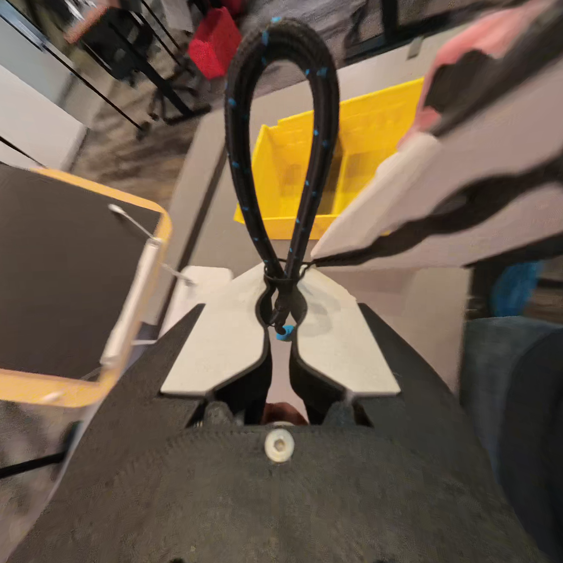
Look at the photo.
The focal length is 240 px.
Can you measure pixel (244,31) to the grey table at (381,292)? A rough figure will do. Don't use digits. Three hundred twenty centimetres.
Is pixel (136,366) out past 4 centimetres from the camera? Yes.
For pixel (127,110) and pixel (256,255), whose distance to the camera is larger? Pixel (127,110).
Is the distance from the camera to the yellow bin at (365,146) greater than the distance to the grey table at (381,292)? Yes.
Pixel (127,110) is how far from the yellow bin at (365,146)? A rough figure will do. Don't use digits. Four hundred twenty-two centimetres.
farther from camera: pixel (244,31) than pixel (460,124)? Yes.
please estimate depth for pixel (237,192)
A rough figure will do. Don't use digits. Eight centimetres.
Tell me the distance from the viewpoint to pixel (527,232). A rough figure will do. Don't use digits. Ten centimetres.
